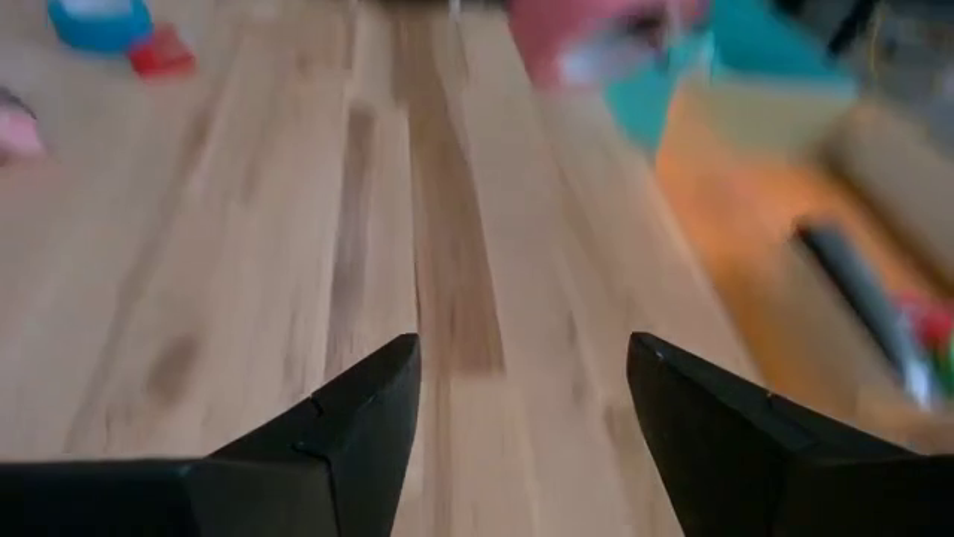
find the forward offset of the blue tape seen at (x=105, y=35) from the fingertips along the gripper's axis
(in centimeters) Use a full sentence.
The gripper's remaining advance to be level with the blue tape seen at (x=105, y=35) is 28.4 cm.
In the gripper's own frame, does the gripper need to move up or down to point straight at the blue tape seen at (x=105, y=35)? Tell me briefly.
Move the gripper up.
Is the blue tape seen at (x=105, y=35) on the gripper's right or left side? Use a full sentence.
With respect to the fingers, the blue tape seen at (x=105, y=35) is located on the left.
